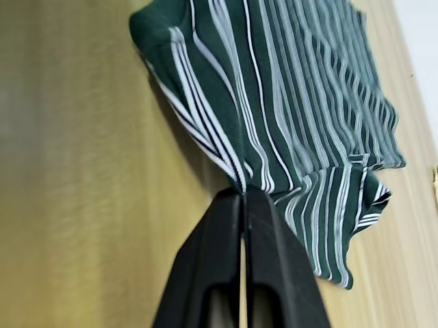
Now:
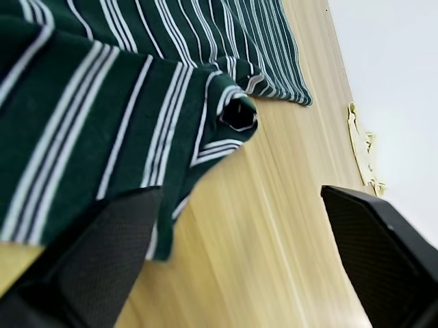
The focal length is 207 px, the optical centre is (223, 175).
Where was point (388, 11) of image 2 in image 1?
out of view
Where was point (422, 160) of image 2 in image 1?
out of view
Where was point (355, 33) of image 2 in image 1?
out of view
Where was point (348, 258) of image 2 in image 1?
on the gripper
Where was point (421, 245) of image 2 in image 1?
on the gripper
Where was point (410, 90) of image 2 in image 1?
out of view
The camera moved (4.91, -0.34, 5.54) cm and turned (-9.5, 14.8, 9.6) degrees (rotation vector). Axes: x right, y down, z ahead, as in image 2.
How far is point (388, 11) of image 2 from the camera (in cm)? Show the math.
Match in image 1: out of view, so can't triangulate
Depth ≈ 51.8 cm
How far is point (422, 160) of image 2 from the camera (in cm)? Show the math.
Match in image 1: out of view, so can't triangulate
Depth ≈ 54.5 cm
